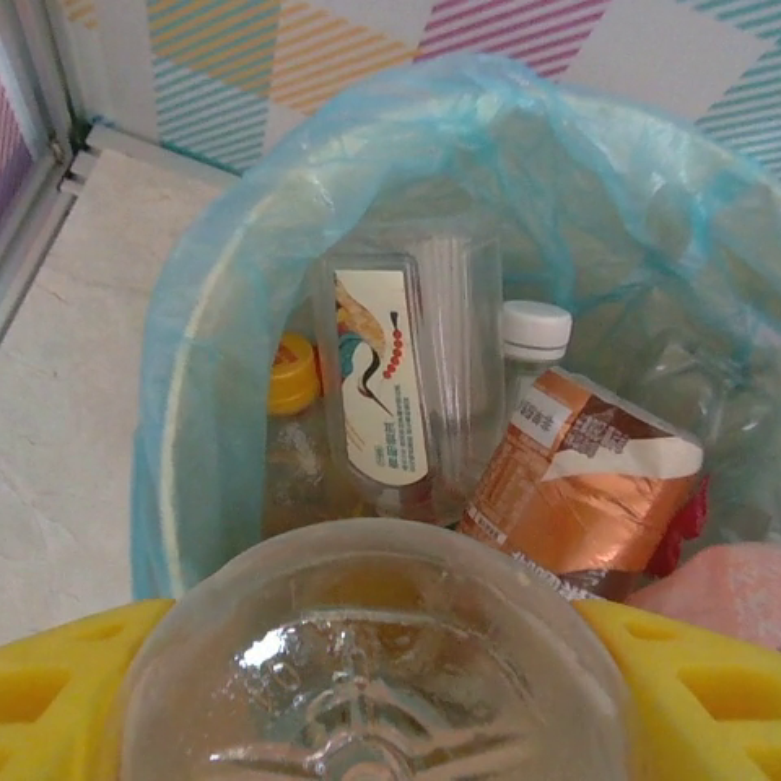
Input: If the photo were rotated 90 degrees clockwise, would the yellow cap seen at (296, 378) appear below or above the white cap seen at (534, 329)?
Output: above
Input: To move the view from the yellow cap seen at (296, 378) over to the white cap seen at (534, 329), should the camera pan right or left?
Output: right
